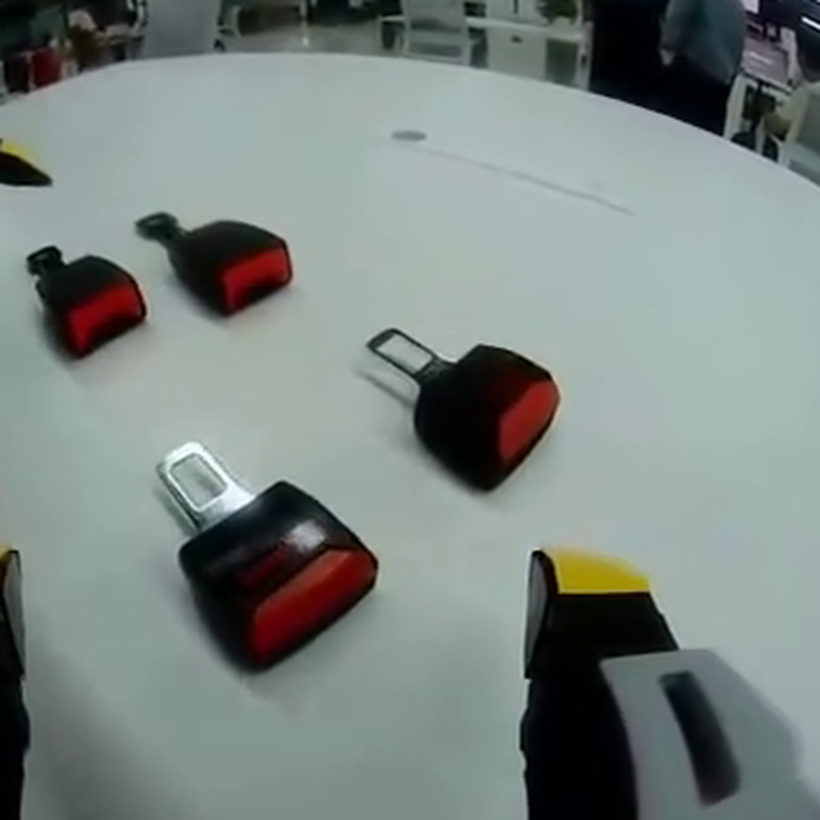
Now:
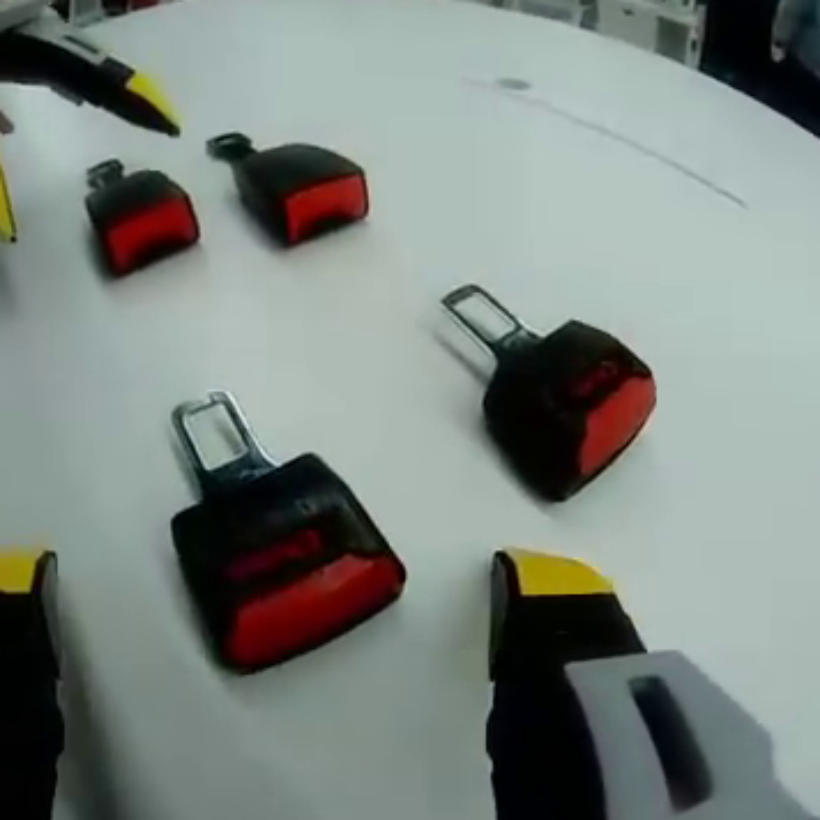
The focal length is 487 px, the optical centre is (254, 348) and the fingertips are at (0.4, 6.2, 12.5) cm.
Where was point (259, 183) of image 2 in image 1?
[193, 260]
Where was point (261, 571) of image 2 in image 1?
[263, 576]
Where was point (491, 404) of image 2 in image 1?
[420, 422]
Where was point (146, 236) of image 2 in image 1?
[100, 317]
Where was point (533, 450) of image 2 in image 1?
[462, 452]
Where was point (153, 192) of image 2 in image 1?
[100, 277]
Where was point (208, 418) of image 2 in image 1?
[188, 468]
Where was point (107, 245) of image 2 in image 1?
[66, 329]
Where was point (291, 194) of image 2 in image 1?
[225, 269]
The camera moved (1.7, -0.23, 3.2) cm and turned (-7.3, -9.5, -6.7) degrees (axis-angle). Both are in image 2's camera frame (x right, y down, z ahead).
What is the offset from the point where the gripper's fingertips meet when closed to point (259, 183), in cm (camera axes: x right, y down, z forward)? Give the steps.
Match in image 1: (193, 260)
Lens distortion: small
Without the rotation = (193, 260) rotated by (7.3, 9.5, 6.7) degrees = (288, 193)
Parallax in x = 288 - 259 = 29 px
Pixels from centre = 288 - 254 = 34 px
Depth = (focal length * move right - pixels from centre * move ahead) / parallax = (487 * 1.7 - 34 * 3.2) / 29 = (827.9 - 108.8) / 29 = 719.1 / 29 = 24.8 cm
Right of the camera ≈ 0.3 cm
Down from the camera ≈ -8.7 cm
From the fingertips = (right, down, depth) - fingertips = (0.3, -8.7, 24.8) - (0.4, 6.2, 12.5) = (-0.1, -14.9, 12.3) cm
Would the fingertips close on that exact spot? no
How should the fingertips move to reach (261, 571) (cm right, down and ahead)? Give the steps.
Match in image 1: (263, 576)
Lens distortion: large, but it has little effect on this depth
Without the rotation = (263, 576) rotated by (7.3, 9.5, 6.7) degrees = (320, 511)
Parallax in y = 511 - 571 = -60 px
Pixels from centre = 511 - 348 = 163 px
Depth = (focal length * move down - pixels from centre * move ahead) / parallax = (487 * (-0.23) - 163 * 3.2) / (-60) = (-112.01 - 521.6) / (-60) = -633.61 / (-60) = 10.6 cm
Right of the camera ≈ 0.2 cm
Down from the camera ≈ 5.3 cm
From the fingertips = (right, down, depth) - fingertips = (0.2, 5.3, 10.6) - (0.4, 6.2, 12.5) = (-0.2, -0.9, -1.9) cm
Would the fingertips close on that exact spot? yes
